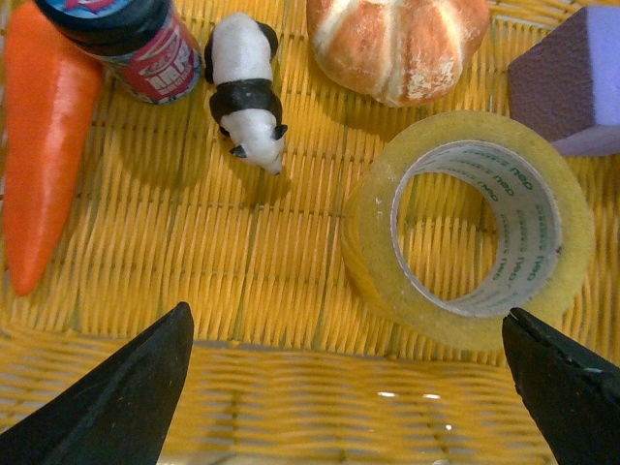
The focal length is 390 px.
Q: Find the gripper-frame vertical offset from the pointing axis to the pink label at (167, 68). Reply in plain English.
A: The gripper's vertical error to the pink label at (167, 68), expressed in its own frame, is 48 millimetres up.
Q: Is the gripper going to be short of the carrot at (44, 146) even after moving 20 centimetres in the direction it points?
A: No.
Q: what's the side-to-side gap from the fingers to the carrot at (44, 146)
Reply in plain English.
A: The lateral offset of the carrot at (44, 146) from the gripper fingertips is 134 millimetres to the left.
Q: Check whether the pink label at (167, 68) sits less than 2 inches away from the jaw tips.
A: No.
